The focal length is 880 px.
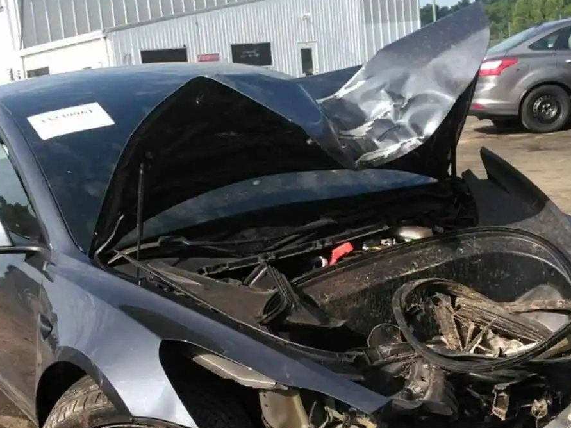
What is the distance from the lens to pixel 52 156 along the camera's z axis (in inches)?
143

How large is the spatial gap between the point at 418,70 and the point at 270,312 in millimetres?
1585

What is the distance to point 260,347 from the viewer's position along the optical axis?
2.62m

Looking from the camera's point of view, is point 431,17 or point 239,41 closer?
point 239,41

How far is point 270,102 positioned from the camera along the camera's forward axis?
3.95m

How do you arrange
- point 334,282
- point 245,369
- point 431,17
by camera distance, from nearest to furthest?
point 245,369 → point 334,282 → point 431,17

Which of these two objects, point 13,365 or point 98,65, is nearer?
point 13,365

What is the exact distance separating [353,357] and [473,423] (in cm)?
43

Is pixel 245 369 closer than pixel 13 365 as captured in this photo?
Yes

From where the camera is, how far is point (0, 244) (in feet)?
11.1

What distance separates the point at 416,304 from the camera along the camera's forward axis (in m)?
3.19

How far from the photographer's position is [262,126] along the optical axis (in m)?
3.65

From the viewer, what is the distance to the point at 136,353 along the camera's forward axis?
2719mm

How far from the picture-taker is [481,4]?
4.08 meters

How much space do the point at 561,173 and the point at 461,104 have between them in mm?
6604

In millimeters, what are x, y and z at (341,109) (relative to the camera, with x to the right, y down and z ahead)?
(262, -488, 4204)

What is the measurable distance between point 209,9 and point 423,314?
26.1 meters

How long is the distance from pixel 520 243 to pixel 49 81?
97.8 inches

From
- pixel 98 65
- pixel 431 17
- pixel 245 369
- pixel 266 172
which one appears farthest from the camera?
pixel 431 17

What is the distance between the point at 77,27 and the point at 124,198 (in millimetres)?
28944

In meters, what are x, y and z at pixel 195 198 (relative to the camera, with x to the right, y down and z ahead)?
(-0.37, -0.06, 3.61)

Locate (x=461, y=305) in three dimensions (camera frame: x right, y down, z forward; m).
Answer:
(0.65, 0.34, 3.26)

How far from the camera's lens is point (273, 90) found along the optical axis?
4.18 m
